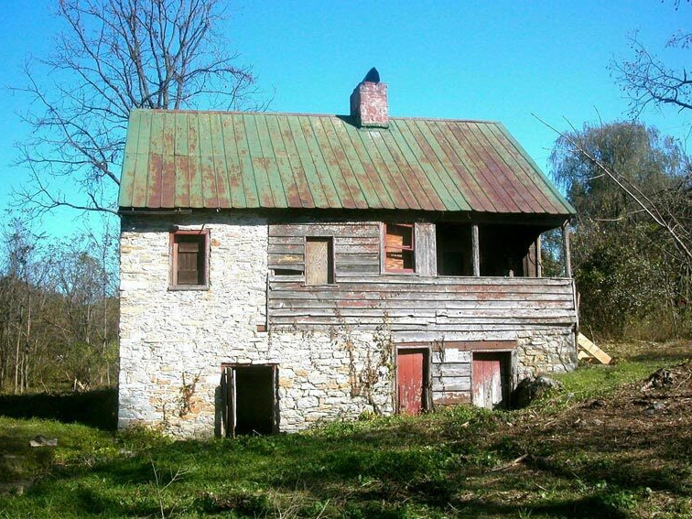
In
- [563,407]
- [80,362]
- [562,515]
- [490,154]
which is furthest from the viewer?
[80,362]

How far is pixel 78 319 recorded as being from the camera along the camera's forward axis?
2438cm

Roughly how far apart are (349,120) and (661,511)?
1384cm

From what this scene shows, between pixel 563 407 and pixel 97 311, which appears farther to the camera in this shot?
pixel 97 311

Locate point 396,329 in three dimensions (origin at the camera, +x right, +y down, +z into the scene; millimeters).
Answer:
(1100, 1526, 15336)

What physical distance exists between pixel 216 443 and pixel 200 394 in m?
2.47

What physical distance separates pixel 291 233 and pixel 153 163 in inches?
140

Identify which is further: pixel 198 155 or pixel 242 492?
pixel 198 155

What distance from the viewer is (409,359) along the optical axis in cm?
1552

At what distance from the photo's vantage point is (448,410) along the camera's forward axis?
582 inches

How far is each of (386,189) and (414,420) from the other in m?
5.33

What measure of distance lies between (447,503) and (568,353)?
9.55 metres

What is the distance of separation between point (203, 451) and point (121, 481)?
211 centimetres

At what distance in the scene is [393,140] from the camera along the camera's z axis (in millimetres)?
18243

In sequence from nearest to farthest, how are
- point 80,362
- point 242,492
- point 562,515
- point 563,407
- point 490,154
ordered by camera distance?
point 562,515 → point 242,492 → point 563,407 → point 490,154 → point 80,362

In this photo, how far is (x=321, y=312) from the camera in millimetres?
15005

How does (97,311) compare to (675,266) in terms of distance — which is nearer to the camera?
(675,266)

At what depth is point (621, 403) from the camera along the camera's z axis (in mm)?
10519

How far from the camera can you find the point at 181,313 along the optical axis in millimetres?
14533

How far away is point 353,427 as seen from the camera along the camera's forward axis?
13400 mm

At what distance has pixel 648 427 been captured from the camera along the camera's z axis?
9253 millimetres

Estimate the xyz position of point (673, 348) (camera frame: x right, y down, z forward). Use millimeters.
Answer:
(8756, 2375, 18995)

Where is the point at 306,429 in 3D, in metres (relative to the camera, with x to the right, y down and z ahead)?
(-0.82, 3.51, 14.59)
